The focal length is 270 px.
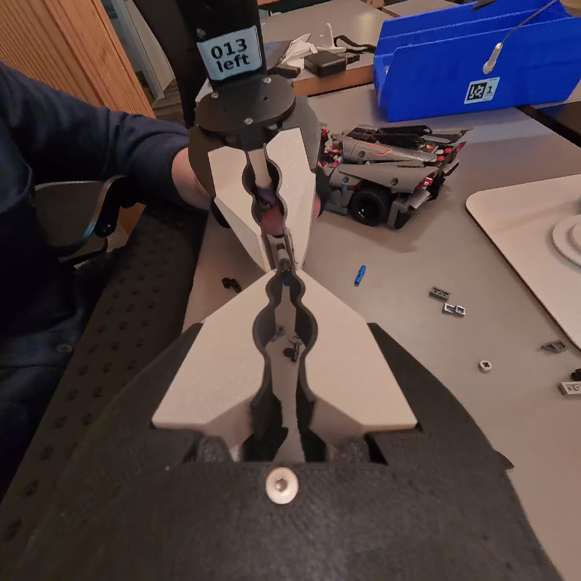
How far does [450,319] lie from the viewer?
24.0cm

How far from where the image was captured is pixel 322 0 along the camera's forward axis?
1479 mm

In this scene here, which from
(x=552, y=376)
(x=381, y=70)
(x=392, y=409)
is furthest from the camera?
(x=381, y=70)

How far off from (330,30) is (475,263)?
748 millimetres

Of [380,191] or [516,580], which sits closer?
[516,580]

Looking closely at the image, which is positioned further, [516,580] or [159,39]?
[159,39]

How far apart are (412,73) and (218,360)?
21.26 inches

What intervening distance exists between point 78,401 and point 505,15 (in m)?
0.864

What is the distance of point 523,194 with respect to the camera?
1.049ft

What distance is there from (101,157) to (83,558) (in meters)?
0.424

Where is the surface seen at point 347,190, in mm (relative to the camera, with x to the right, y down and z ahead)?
(66, -115, 323)

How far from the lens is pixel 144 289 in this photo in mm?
292

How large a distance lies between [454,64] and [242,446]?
0.572 metres

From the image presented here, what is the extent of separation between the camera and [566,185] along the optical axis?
319 mm

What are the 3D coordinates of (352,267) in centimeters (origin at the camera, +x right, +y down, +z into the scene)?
(6.7, -2.4, 29.6)

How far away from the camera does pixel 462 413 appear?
0.218 feet

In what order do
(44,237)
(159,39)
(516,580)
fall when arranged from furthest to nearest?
(159,39), (44,237), (516,580)

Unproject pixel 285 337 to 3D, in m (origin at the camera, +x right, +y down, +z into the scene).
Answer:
(-0.005, 0.045, 0.253)

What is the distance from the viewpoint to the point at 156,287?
293 millimetres

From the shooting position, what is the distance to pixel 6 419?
0.688 feet

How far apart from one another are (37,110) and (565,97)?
2.364 ft

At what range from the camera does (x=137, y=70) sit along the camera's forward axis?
350.0cm

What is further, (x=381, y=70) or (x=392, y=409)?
(x=381, y=70)
